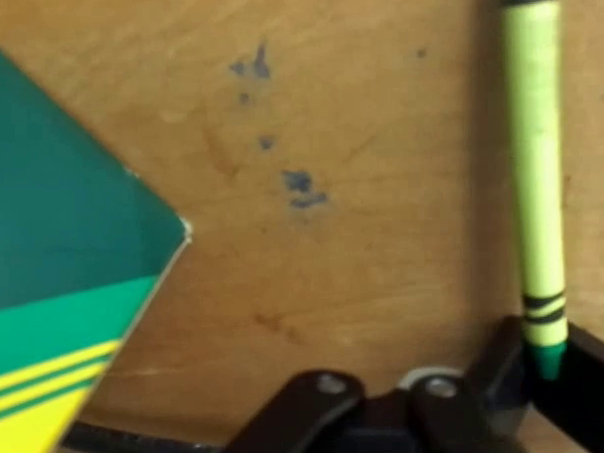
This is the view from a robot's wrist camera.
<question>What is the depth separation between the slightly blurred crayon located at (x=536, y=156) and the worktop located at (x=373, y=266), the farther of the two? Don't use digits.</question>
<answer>Twenty-eight millimetres.</answer>
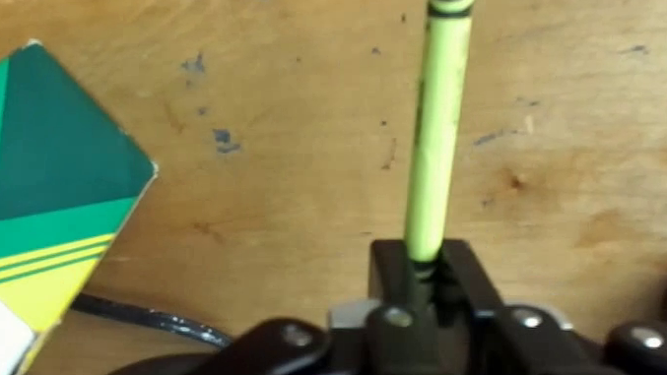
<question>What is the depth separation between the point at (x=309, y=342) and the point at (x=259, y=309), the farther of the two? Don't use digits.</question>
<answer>One hundred forty-five millimetres.</answer>
